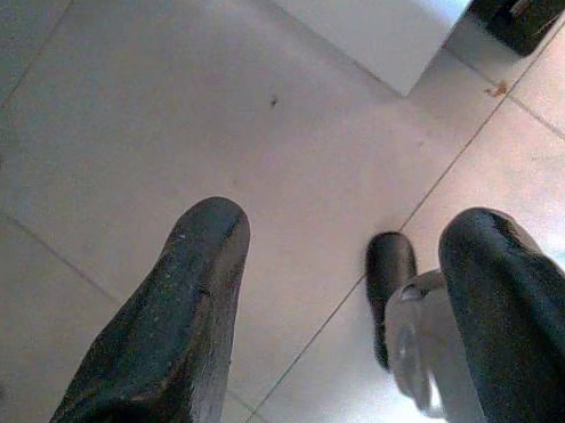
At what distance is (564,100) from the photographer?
58.7 cm

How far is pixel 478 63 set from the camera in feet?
1.908

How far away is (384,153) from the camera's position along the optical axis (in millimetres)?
616

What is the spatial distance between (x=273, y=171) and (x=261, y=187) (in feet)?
0.089

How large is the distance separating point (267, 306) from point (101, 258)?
255 mm

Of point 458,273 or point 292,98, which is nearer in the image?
point 458,273

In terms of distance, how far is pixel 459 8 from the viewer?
294 mm

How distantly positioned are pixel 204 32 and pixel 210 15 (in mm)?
25

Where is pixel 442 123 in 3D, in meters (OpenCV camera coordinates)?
(0.211, -0.116, 0.596)

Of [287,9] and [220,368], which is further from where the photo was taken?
[287,9]

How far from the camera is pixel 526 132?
0.584 metres

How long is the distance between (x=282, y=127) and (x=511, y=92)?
1.024 ft

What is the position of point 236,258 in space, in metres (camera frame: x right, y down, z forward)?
(-0.009, 0.009, 0.093)

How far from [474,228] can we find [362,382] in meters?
0.603

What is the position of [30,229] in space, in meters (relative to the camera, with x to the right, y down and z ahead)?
(-0.374, 0.027, 0.712)

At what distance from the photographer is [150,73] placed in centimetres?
66.6

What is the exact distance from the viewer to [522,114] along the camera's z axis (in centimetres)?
58.8

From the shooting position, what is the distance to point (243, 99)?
2.106ft

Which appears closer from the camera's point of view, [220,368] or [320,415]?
[220,368]

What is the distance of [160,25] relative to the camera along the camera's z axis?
26.02 inches
